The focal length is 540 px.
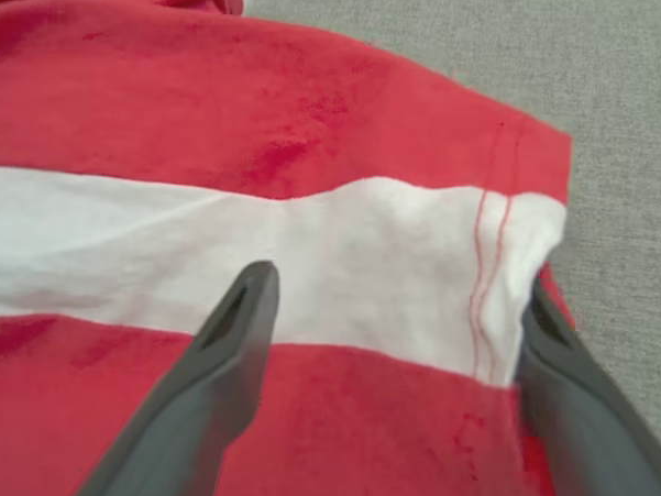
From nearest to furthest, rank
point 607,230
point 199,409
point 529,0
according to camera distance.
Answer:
point 199,409, point 607,230, point 529,0

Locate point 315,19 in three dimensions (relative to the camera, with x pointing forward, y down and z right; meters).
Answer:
(0.241, -0.102, -0.006)

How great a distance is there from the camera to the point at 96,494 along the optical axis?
0.209 ft

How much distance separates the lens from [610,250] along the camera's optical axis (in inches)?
6.03

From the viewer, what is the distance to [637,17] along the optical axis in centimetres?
22.8

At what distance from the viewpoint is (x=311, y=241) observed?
13.1 centimetres

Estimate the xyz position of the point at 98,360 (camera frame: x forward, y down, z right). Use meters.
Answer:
(0.141, 0.028, -0.058)

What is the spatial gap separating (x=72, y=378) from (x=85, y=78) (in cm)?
8.4

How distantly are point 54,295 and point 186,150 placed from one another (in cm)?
4.9

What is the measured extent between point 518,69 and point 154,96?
137mm

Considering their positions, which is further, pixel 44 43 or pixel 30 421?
pixel 44 43

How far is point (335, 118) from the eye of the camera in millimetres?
142

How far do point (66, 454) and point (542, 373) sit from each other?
0.110m

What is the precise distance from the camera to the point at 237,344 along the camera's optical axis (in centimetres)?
8.5

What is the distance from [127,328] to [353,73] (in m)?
0.089

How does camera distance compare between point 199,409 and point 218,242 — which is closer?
point 199,409

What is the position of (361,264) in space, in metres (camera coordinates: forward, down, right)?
(0.122, 0.004, 0.007)

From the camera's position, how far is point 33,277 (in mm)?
140

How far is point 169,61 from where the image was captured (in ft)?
0.520

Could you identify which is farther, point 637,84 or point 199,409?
point 637,84

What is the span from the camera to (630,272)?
0.148m

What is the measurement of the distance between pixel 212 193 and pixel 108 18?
68 mm

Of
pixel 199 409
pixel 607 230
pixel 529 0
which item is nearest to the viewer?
pixel 199 409
